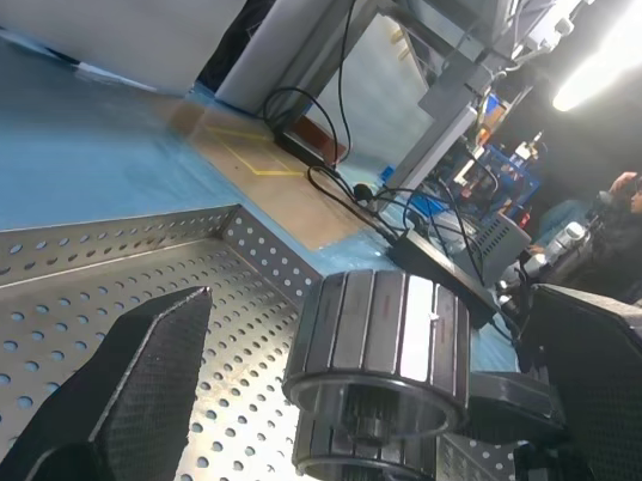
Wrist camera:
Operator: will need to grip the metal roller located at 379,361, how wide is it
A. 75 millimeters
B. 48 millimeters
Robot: B
